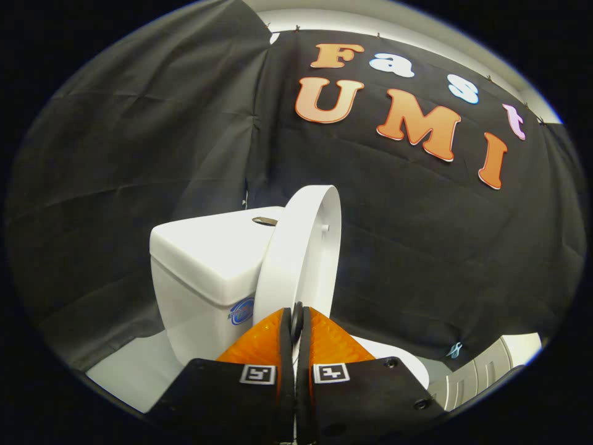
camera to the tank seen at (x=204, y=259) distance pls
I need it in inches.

6.2 in.

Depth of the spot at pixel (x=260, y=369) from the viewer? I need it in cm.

6.2 cm.

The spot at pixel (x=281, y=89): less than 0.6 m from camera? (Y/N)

N.

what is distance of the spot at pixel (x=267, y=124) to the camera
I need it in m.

1.129 m.

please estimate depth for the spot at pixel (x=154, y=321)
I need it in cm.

86.0 cm.

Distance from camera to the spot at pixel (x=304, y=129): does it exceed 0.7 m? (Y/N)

Y.

